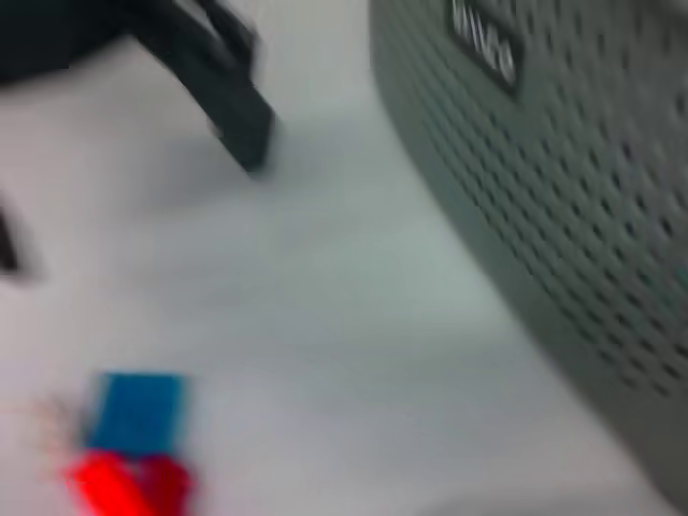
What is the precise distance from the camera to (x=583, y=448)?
241 mm

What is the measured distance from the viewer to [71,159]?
0.35 metres

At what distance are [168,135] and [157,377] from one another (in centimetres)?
16.0

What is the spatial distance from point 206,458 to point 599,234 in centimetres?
15.8

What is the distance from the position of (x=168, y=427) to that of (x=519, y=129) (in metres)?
0.17

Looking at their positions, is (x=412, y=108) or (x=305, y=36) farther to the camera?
(x=305, y=36)

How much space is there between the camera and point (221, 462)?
24.2cm

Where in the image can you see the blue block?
(133, 410)

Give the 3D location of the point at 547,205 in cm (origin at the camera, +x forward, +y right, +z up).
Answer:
(21.7, 6.5, 1.9)

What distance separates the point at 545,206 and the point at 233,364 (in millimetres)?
138

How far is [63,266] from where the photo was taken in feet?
1.00

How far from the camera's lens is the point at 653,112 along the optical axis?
159mm

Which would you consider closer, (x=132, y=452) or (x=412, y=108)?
(x=132, y=452)

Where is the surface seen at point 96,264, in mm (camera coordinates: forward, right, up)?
(305, -118, -1)

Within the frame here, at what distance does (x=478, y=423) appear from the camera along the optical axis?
24.9cm

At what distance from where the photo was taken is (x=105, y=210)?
0.33 meters

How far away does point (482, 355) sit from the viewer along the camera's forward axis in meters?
0.27

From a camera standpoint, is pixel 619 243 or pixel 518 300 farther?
pixel 518 300
